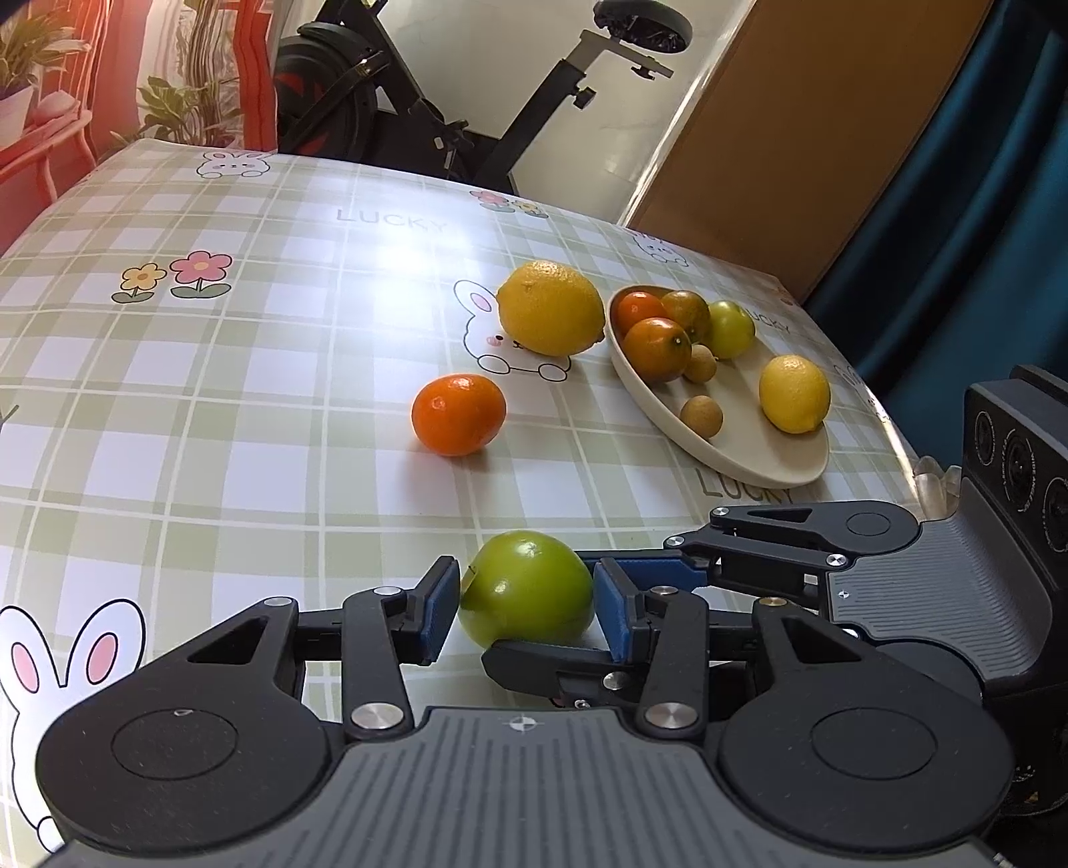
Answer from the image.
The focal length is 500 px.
the large lemon @ [551, 308] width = 0.06 metres.
width (the mandarin @ [459, 414]) = 0.04 metres.
direct distance the large lemon @ [551, 308]–the bench @ [268, 401] = 0.15 metres.
closer: the green fruit @ [528, 588] or the large lemon @ [551, 308] = The green fruit.
